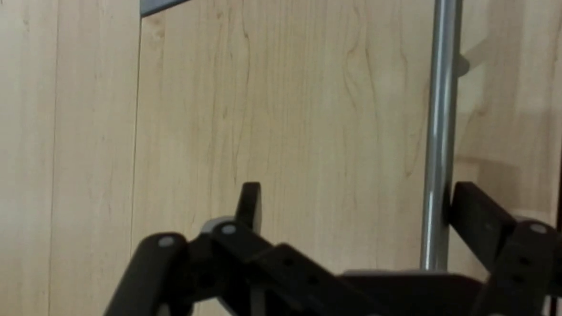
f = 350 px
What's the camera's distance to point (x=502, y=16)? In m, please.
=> about 0.171 m
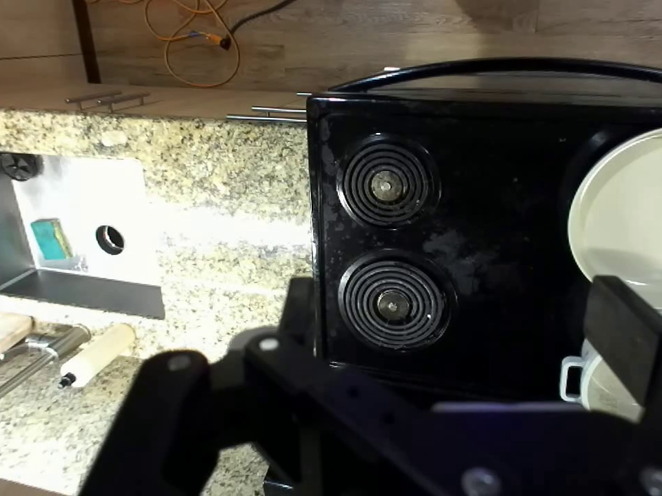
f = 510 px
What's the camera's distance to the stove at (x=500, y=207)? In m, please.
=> about 0.804 m
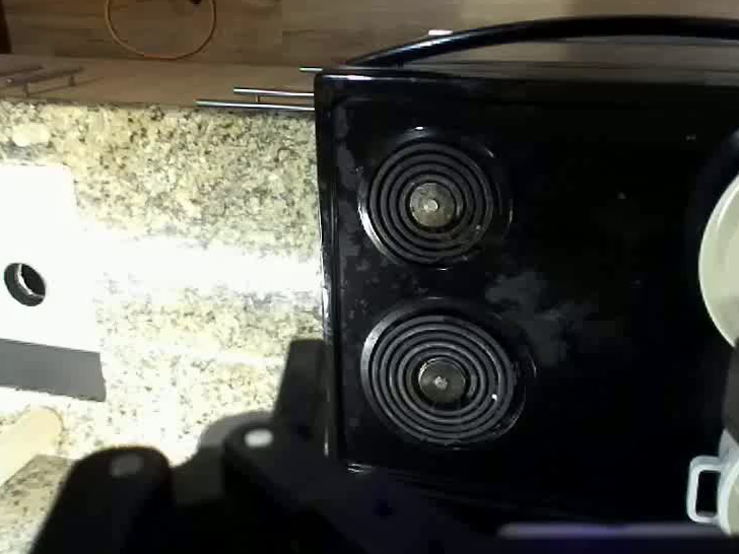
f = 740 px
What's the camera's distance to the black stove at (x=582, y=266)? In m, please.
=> about 0.831 m
